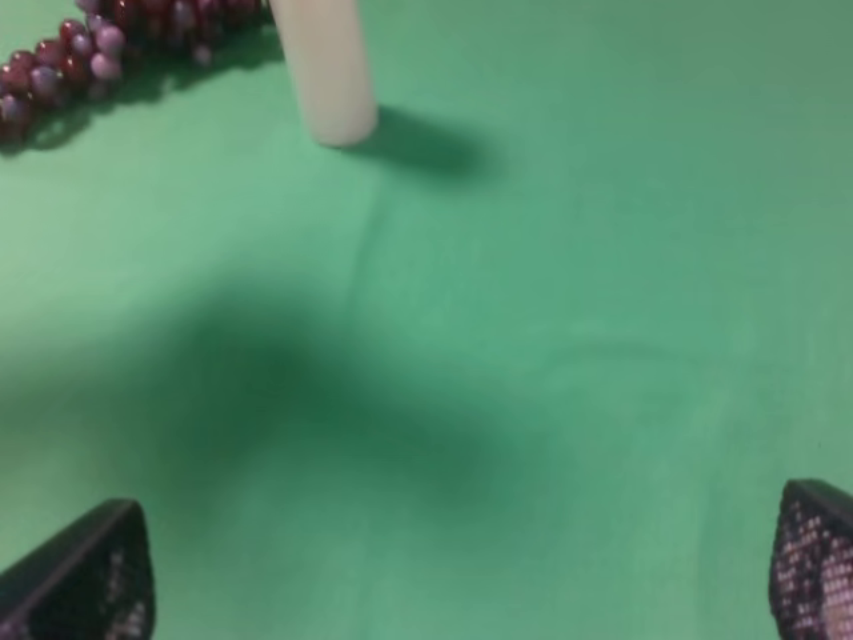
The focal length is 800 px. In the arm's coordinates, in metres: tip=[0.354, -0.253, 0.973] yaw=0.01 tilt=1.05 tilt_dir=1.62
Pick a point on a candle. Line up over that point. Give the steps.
Candle: at (321, 36)
Where the gripper would land: below the image
Error right in the image ≈ -0.068 m
Error up in the image ≈ 0.356 m
Image right, in the arm's axes = (cos(yaw), sin(yaw)) = (cos(0.01), sin(0.01)) = (1.000, 0.010)
Image up, in the arm's axes = (-sin(yaw), cos(yaw)) = (-0.010, 1.000)
Move = error right × image right + error up × image up = -0.068 × (1.000, 0.010) + 0.356 × (-0.010, 1.000) = (-0.072, 0.355) m
New position = tip + move = (0.354, -0.253) + (-0.072, 0.355) = (0.282, 0.102) m
Length of the move = √((-0.072)² + 0.355²) = 0.362 m
Already lined up (within 0.02 m)? 0.362 ≥ 0.02, so no
